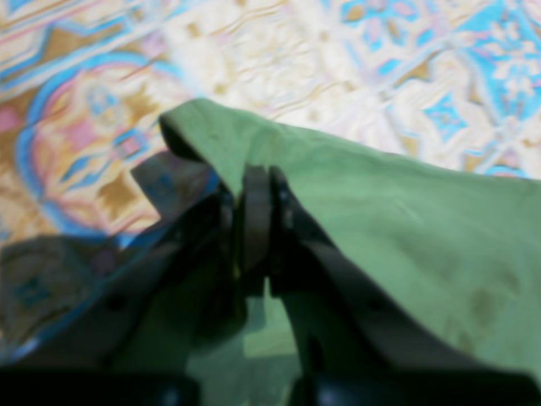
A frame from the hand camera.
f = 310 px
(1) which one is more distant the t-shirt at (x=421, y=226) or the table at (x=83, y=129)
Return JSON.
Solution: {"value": "t-shirt"}
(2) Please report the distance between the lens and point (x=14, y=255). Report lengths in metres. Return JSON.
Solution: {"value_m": 0.117}
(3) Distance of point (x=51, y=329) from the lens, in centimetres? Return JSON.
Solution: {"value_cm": 11.8}
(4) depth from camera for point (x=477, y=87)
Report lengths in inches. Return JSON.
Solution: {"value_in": 8.7}
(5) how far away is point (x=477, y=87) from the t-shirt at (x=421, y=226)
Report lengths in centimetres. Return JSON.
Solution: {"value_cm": 12.2}
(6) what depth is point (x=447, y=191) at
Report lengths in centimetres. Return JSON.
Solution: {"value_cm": 18.3}
